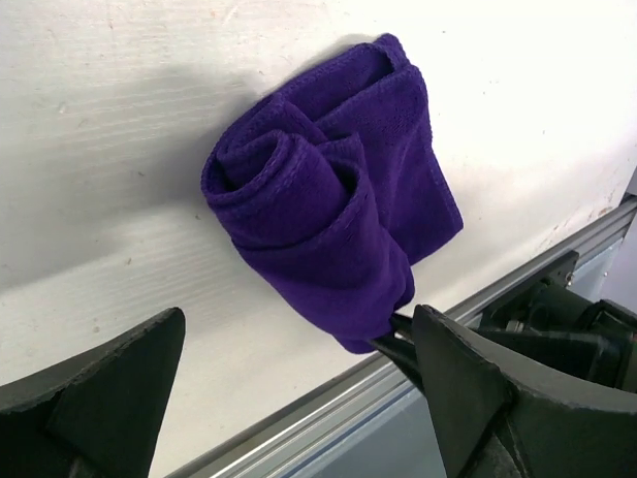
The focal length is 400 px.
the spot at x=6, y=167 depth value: 13.7 cm
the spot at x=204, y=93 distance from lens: 16.6 cm
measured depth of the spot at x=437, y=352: 11.9 cm
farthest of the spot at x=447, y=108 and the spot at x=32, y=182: the spot at x=447, y=108
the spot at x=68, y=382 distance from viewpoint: 8.0 cm
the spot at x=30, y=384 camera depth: 8.0 cm
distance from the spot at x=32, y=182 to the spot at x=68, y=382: 9.6 cm
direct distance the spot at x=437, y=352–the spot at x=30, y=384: 10.1 cm
